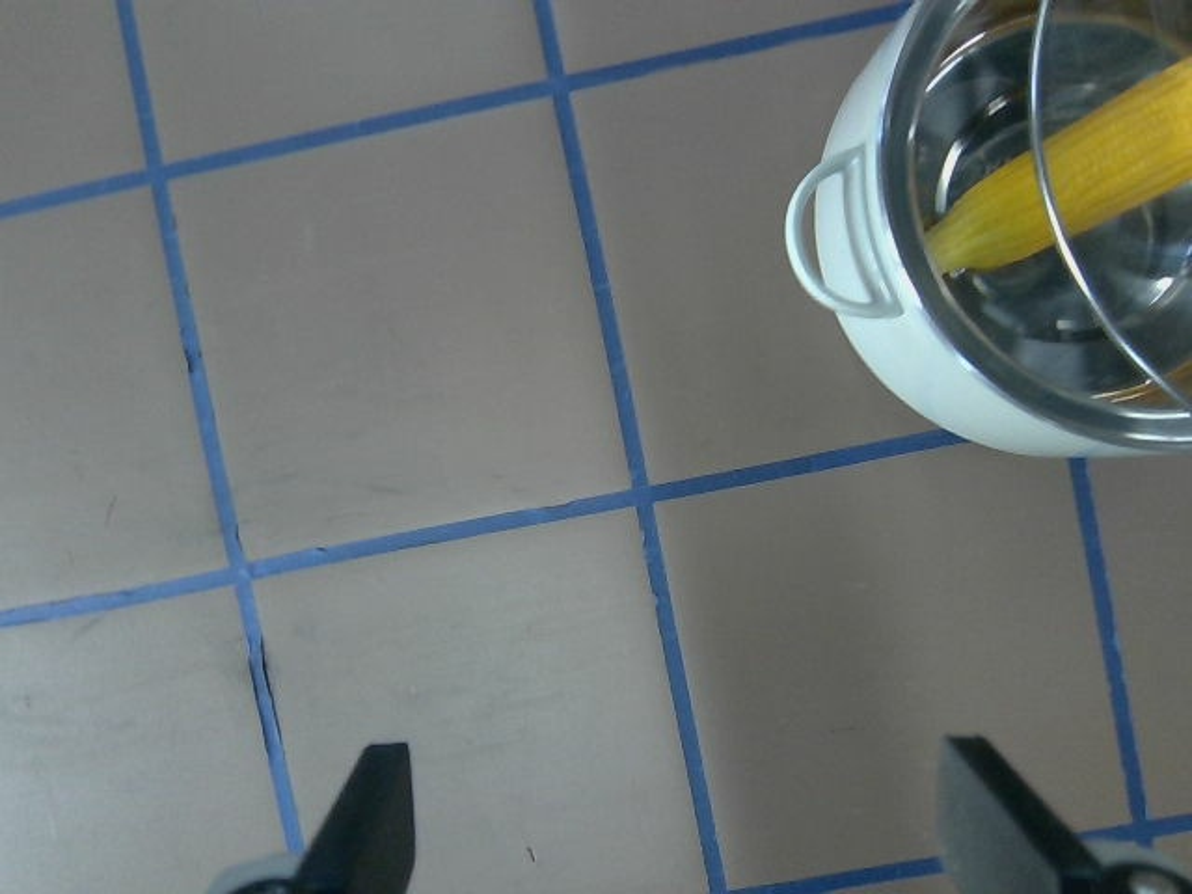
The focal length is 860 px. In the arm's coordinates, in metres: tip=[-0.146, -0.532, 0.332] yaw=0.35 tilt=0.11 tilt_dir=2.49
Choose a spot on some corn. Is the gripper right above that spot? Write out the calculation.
Corn: pixel (1124, 157)
Spot straight below the gripper: (658, 544)
Gap right in the image: about 0.207 m
Gap up in the image: about 0.182 m
Image right, in the arm's axes = (cos(yaw), sin(yaw)) = (cos(0.35), sin(0.35)) = (0.939, 0.343)
Image up, in the arm's axes = (-sin(yaw), cos(yaw)) = (-0.343, 0.939)
Move = gap right * image right + gap up * image up = 0.207 * (0.939, 0.343) + 0.182 * (-0.343, 0.939) = (0.132, 0.242) m
Target = tip + move = (-0.146, -0.532) + (0.132, 0.242) = (-0.014, -0.290) m
Distance to move = sqrt(0.132^2 + 0.242^2) = 0.276 m
Lined up (within 0.02 m)? 0.276 >= 0.02, so no
